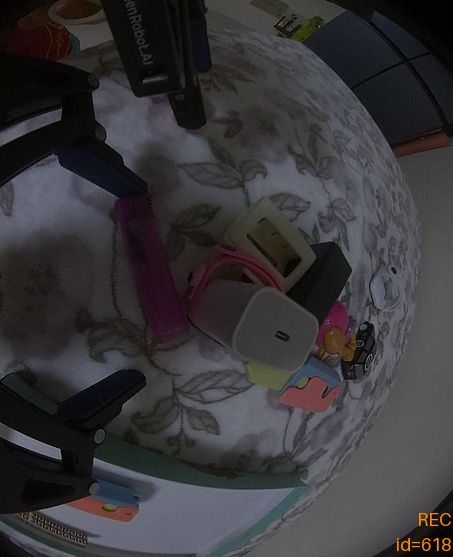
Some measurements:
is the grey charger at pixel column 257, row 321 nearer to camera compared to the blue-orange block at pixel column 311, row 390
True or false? true
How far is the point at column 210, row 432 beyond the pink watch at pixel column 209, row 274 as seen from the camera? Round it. about 2 cm
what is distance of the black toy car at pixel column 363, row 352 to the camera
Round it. about 17 cm
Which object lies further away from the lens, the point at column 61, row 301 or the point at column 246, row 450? the point at column 246, row 450
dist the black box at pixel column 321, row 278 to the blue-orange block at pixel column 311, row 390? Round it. about 9 cm
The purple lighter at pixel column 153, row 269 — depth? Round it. about 11 cm
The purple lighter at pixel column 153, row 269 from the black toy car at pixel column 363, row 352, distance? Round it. about 21 cm
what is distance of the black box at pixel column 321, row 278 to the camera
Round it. about 11 cm
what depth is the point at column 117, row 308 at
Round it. about 11 cm
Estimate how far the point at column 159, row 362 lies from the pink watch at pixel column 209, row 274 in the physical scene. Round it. about 6 cm
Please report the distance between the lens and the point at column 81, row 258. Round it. about 10 cm
